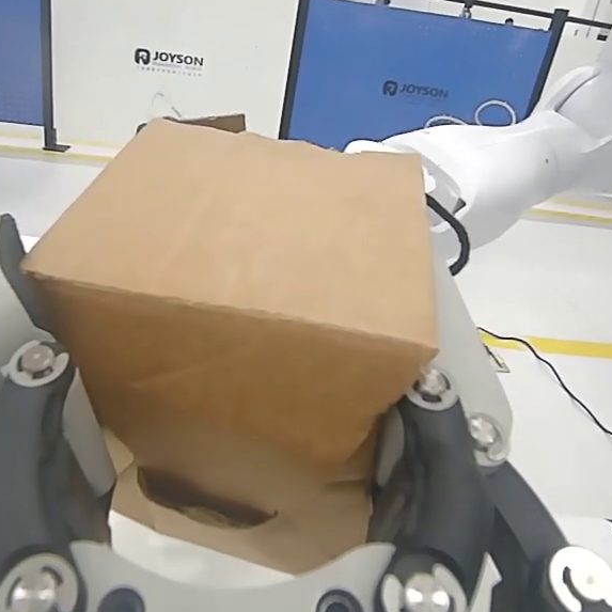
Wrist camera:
### I'm about to grab the brown carton at [236, 294]. How wide is it (cm)?
6.7

### Estimate the physical length of the brown carton at [236, 294] from the picture. Answer in cm.
10.4

### Depth to the brown carton at [236, 294], please. Answer in cm.
8.9

